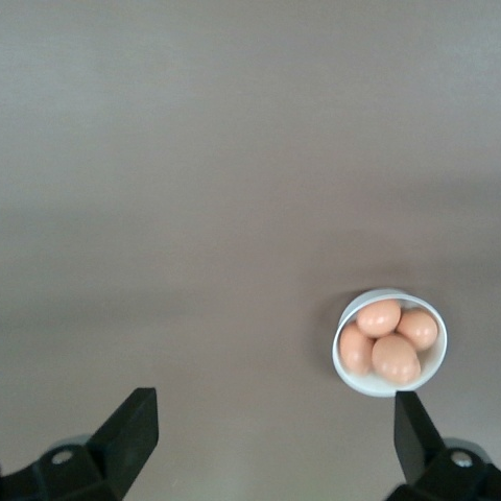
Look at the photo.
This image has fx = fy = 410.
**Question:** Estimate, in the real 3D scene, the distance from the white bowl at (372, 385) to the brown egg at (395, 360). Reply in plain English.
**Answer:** The Euclidean distance from the white bowl at (372, 385) to the brown egg at (395, 360) measures 5.9 cm.

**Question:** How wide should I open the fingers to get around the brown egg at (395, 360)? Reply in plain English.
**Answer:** From the image, the width of the brown egg at (395, 360) is estimated at 4.2 cm.

